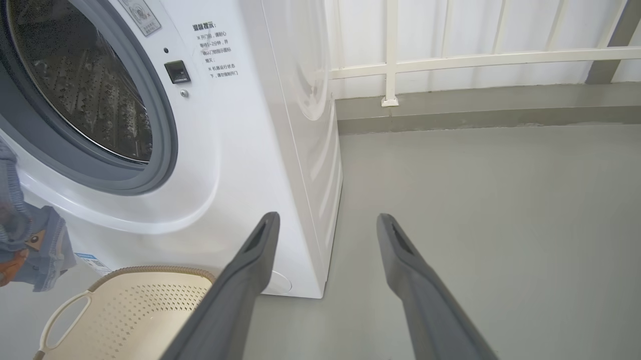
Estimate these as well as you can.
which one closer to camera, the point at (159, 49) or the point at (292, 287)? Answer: point at (159, 49)
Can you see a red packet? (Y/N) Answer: N.
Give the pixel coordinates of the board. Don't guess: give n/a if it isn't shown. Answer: n/a
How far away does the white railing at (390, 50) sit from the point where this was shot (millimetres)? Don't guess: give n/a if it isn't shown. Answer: 857
